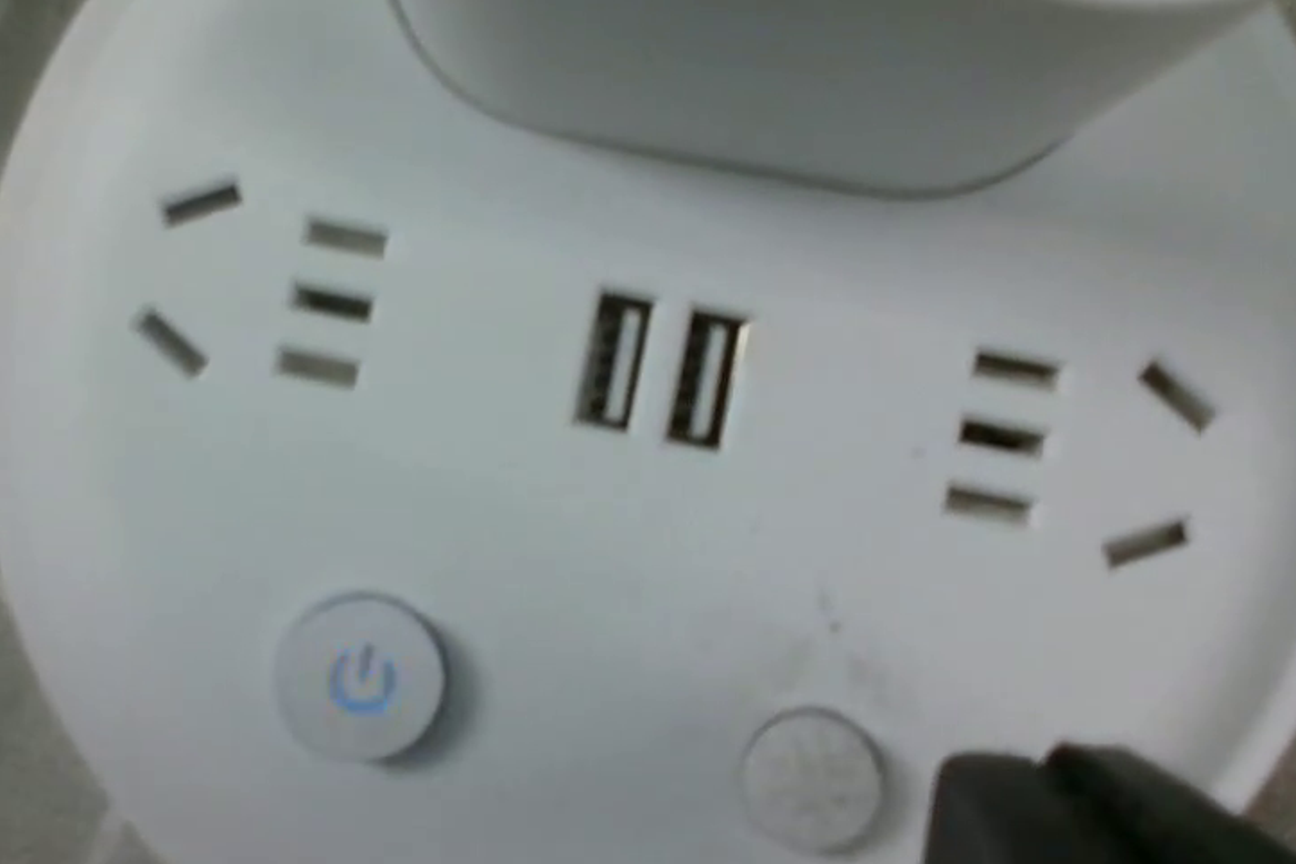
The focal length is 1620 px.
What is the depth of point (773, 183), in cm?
15.0
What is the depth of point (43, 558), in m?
0.154
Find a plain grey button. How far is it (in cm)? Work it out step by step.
Position in the image: (811, 780)
Endpoints: (745, 758), (884, 805)
Apparent span = sqrt((884 - 745)**2 + (805 - 758)**2) = 147 px
Physical span ~ 1.3 cm
Depth = focal length * physical span / apparent span = 1620 * 1.3 / 147 = 14.3 cm
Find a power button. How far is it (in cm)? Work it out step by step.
Position in the image: (361, 678)
Endpoints: (273, 679), (445, 679)
Apparent span = 445 - 273 = 172 px
Physical span ~ 1.6 cm
Depth = focal length * physical span / apparent span = 1620 * 1.6 / 172 = 15.1 cm
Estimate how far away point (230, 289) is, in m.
0.152
